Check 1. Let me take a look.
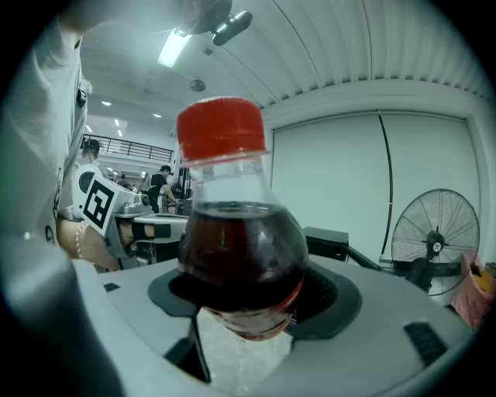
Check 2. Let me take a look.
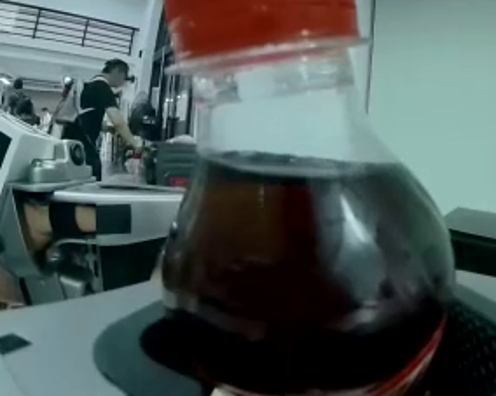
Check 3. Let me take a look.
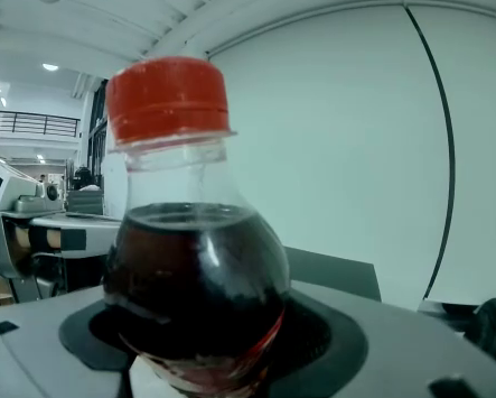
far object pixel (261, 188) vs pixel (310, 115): pixel (261, 188)
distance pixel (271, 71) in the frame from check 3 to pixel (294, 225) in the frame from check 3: 1.12 m
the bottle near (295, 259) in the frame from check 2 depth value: 0.05 m
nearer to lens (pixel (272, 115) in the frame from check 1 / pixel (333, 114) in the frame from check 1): pixel (333, 114) in the frame from check 1
